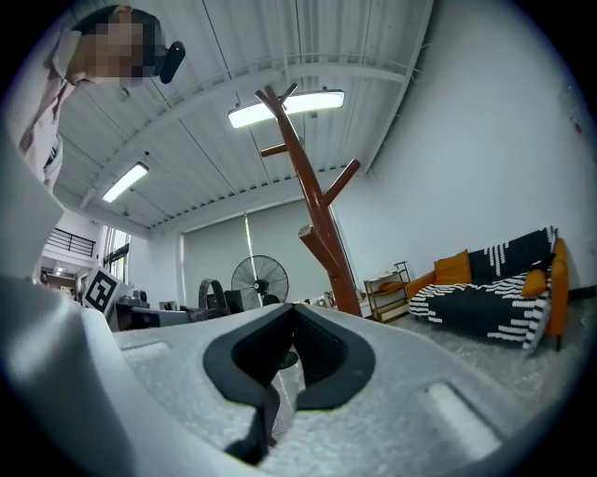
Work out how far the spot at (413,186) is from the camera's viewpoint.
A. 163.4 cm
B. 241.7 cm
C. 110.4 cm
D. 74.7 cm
A. 163.4 cm
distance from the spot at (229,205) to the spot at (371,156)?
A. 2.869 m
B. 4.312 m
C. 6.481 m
A. 2.869 m
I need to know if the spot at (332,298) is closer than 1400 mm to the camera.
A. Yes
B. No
B. No
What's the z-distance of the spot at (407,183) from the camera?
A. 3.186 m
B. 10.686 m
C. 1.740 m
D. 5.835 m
C. 1.740 m
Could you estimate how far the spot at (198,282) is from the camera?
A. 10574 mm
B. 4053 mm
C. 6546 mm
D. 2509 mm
D. 2509 mm
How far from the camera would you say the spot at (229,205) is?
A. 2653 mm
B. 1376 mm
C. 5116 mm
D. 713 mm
A. 2653 mm
